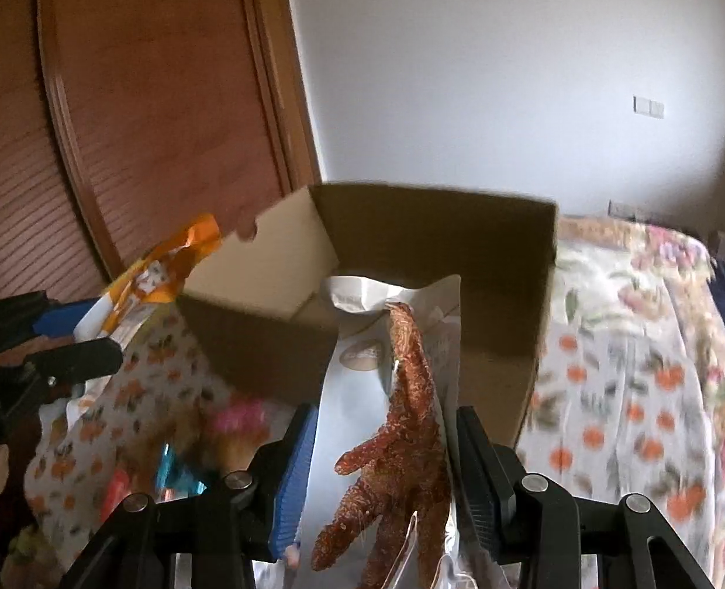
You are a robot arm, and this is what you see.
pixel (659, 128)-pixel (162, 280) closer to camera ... pixel (162, 280)
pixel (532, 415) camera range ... 26.6 centimetres
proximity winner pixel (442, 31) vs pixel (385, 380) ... pixel (385, 380)
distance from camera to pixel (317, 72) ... 193.2 centimetres
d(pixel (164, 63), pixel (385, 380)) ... 103.6 centimetres
